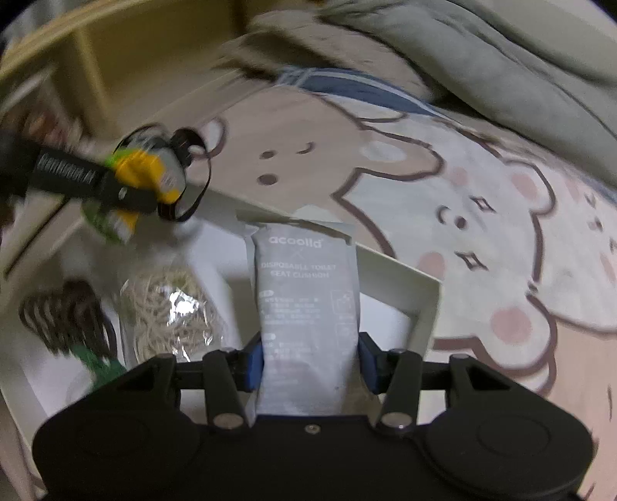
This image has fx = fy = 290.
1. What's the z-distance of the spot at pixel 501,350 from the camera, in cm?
19.9 cm
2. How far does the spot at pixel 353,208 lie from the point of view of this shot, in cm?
31.0 cm
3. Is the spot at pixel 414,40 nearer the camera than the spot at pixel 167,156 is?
No
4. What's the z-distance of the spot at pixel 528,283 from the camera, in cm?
23.8 cm
